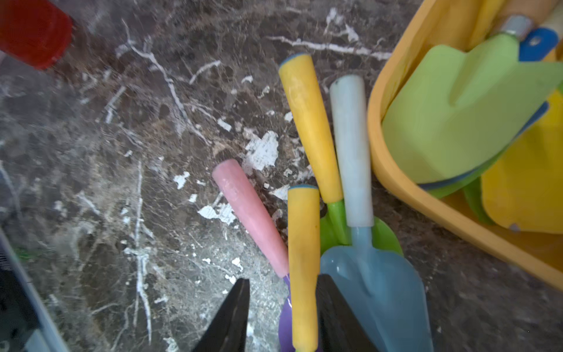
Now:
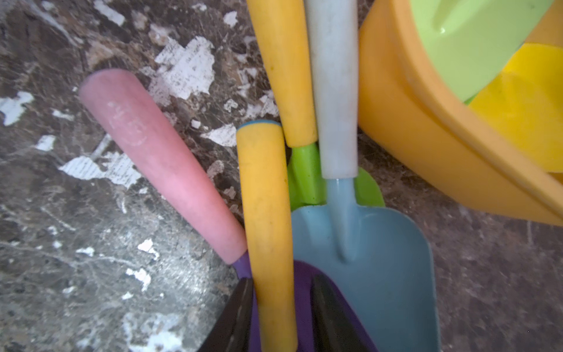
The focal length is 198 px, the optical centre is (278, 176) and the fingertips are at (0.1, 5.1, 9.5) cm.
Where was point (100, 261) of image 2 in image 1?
[213, 267]
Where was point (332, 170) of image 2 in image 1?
[353, 220]
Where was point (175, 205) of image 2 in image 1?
[252, 236]
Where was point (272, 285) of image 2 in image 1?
[302, 298]
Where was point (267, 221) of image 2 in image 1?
[301, 252]
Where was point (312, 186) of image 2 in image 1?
[342, 231]
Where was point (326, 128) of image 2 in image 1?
[347, 191]
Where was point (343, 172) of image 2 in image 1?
[360, 222]
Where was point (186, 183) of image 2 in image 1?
[256, 223]
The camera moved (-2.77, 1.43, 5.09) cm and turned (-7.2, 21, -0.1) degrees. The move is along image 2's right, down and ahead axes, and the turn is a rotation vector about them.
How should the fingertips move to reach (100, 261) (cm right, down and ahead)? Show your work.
Same point in image 1: (213, 267)
Lens distortion: small
Without the rotation = (213, 267) rotated by (7.2, -21, 0.1) degrees = (123, 254)
Shift in x = 123 - 100 = 23 px
Pixels from centre = 123 - 278 = -155 px
Depth = (focal length × move right - pixels from centre × move ahead) / shift = (198 × (-2.77) - (-155) × 5.09) / 23 = (-548.46 - (-788.95)) / 23 = 240.49 / 23 = 10.5 cm
Right of the camera ≈ -9.5 cm
Down from the camera ≈ 4.2 cm
Offset = (right, down, depth) - fingertips = (-9.5, 4.2, 10.5) - (0.1, 5.1, 9.5) = (-9.6, -0.9, 1.0) cm
Between the fingers? no
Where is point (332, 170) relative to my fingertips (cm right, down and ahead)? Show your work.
Same point in image 1: (353, 220)
Lens distortion: small
Without the rotation = (353, 220) rotated by (7.2, -21, 0.1) degrees = (276, 192)
Shift in x = 276 - 332 = -56 px
Pixels from centre = 276 - 278 = -2 px
Depth = (focal length × move right - pixels from centre × move ahead) / shift = (198 × (-2.77) - (-2) × 5.09) / (-56) = (-548.46 - (-10.18)) / (-56) = -538.28 / (-56) = 9.6 cm
Right of the camera = (x - centre x) × depth / focal length = (332 - 278) × 9.6 / 198 = 2.6 cm
Down from the camera = (y - centre y) × depth / focal length = (170 - 176) × 9.6 / 198 = -0.3 cm
Offset = (right, down, depth) - fingertips = (2.6, -0.3, 9.6) - (0.1, 5.1, 9.5) = (2.5, -5.4, 0.1) cm
Between the fingers? no
